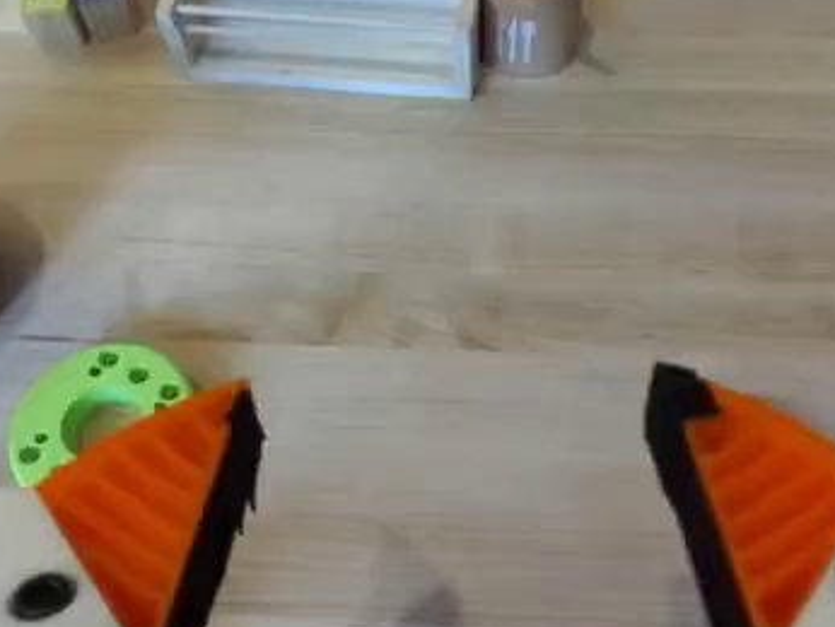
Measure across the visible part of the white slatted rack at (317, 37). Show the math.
Actual span ≈ 18.8 cm
Edge pixels: (158, 14), (479, 14)
Apparent span = 479 - 158 = 321 px
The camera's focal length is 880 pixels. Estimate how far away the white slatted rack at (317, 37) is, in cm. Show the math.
Distance = focal length · actual span / apparent span = 880 · 18.8 / 321 = 51.5 cm
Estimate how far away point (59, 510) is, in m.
0.14
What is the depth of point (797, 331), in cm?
46.1
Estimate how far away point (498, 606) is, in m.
0.40
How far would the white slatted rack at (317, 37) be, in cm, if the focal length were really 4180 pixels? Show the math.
Distance = focal length · actual span / apparent span = 4180 · 18.8 / 321 = 244.8 cm
